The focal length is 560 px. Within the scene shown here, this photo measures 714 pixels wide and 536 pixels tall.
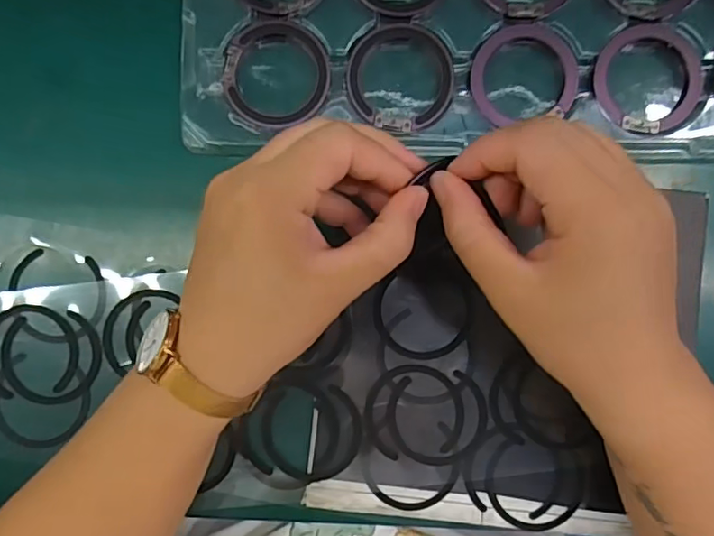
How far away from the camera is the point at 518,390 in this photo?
0.31 meters

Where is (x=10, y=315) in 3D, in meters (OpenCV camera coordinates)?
(-0.191, 0.026, 0.310)

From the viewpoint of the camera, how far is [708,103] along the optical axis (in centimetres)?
30.6

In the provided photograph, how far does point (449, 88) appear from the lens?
30.7 centimetres

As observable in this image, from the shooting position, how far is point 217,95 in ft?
0.99

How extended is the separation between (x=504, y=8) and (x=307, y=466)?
27.1 centimetres

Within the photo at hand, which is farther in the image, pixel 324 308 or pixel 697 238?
pixel 697 238

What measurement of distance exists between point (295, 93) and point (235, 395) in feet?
0.56

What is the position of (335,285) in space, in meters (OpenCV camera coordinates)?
(-0.008, 0.007, 0.213)

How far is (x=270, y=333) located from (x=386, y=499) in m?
0.15

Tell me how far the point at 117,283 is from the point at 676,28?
335 millimetres

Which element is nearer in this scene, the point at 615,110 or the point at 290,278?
the point at 290,278

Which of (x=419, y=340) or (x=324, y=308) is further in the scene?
(x=419, y=340)

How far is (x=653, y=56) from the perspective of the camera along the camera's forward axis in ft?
1.01

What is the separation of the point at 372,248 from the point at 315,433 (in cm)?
13.9

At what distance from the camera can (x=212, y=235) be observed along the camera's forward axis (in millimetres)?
208

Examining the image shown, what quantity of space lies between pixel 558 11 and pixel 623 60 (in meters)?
0.04

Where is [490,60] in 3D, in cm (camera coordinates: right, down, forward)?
(7.3, -11.3, 30.8)

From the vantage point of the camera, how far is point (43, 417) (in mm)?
310

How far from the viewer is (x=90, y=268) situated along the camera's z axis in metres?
0.31

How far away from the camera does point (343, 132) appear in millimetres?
209
